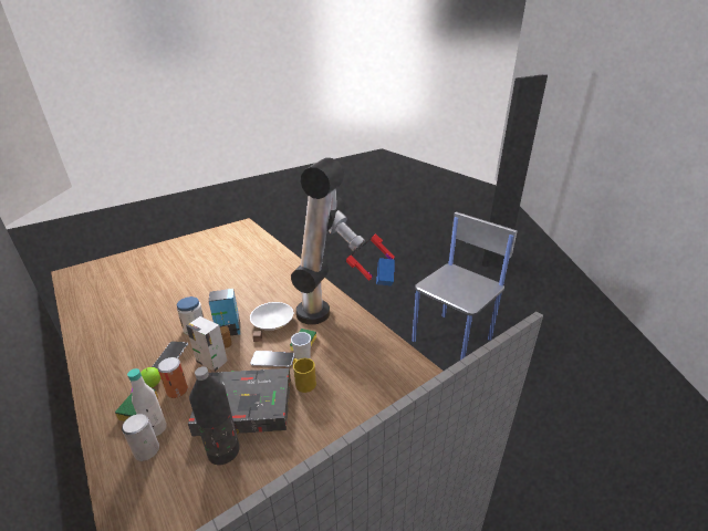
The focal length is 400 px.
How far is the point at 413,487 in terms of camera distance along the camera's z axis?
0.960 m

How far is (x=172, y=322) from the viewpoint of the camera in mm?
1642

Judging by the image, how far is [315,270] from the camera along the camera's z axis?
1521 mm

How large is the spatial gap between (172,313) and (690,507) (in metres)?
2.487

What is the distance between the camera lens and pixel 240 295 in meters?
1.798

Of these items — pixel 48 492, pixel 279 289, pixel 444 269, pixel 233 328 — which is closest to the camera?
pixel 48 492

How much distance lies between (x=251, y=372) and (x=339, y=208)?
0.642 meters

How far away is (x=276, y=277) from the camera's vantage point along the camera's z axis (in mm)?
1929

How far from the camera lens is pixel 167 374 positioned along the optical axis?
49.14 inches

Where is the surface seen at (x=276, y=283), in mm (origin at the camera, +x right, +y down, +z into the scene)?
(-363, 85, 1879)

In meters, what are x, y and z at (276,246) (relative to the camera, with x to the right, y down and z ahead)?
(-0.425, -0.106, 2.199)

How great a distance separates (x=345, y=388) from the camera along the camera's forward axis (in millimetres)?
1333

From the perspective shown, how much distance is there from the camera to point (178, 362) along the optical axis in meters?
1.277

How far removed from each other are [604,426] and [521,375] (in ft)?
5.175

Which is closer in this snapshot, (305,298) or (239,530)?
(239,530)

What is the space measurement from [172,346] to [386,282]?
835mm
